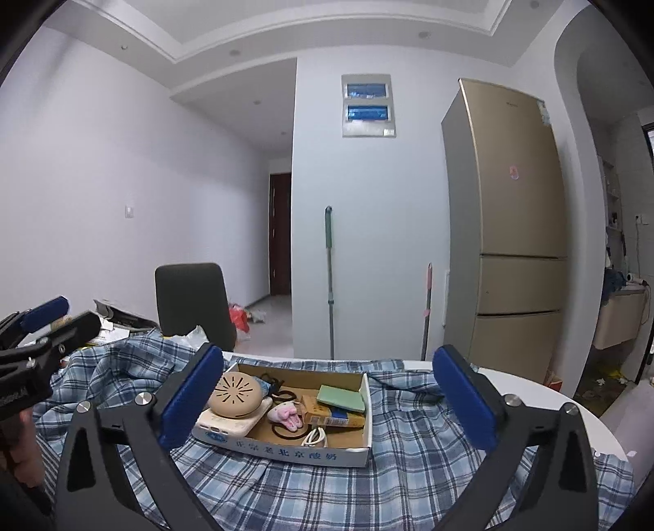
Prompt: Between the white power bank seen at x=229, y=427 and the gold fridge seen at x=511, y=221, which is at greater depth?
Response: The gold fridge.

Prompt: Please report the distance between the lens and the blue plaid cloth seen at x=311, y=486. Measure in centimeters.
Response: 20.6 centimeters.

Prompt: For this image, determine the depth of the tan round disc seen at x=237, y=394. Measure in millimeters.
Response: 297 millimeters.

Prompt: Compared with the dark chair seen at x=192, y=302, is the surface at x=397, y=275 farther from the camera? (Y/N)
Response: Y.

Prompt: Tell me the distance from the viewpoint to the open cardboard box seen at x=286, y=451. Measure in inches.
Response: 9.3 inches.

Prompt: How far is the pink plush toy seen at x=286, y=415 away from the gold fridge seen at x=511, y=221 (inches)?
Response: 41.5 inches.

